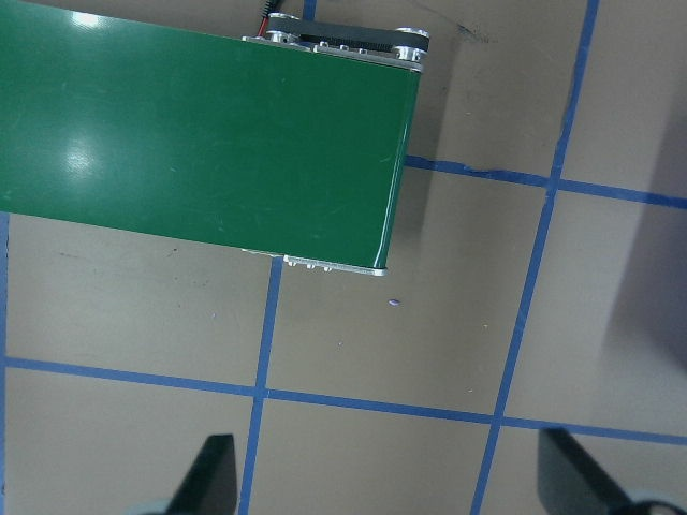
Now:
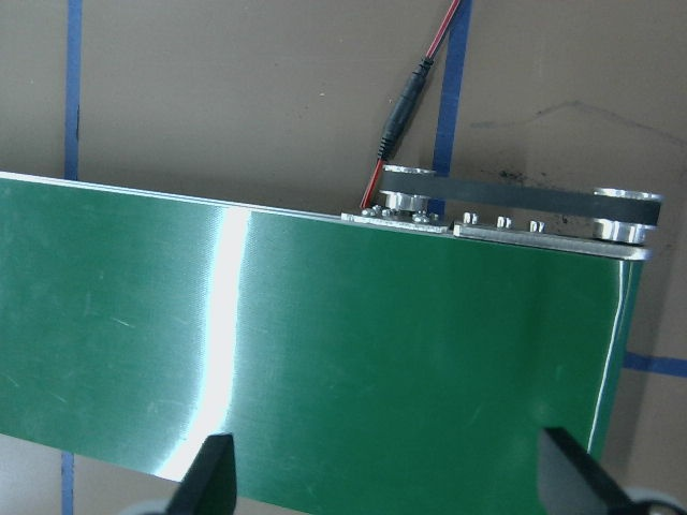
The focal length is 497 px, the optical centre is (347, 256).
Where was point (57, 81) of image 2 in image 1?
out of view
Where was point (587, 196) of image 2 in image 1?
[390, 31]
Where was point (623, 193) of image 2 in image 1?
[409, 30]
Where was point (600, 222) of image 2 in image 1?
[397, 48]
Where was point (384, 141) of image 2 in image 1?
[268, 4]
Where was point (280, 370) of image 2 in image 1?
[198, 144]
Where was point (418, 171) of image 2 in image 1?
[291, 17]
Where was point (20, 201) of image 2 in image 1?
out of view
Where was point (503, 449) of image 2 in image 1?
[343, 189]
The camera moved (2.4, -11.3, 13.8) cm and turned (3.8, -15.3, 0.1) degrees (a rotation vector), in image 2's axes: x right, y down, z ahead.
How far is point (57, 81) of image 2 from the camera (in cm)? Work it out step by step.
In image 1: out of view, so can't triangulate
Depth: about 32.7 cm
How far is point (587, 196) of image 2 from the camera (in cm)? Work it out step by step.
In image 1: (390, 31)
Lens distortion: small
With the camera's turn undone = (390, 31) rotated by (-3.8, 15.3, -0.1) degrees = (527, 57)
Shift in y = 57 - 196 = -139 px
Pixels from centre = 57 - 256 = -199 px
Depth = (focal length * move down - pixels from centre * move ahead) / shift = (497 * (-11.3) - (-199) * 13.8) / (-139) = (-5616.1 - (-2746.2)) / (-139) = -2869.9 / (-139) = 20.6 cm
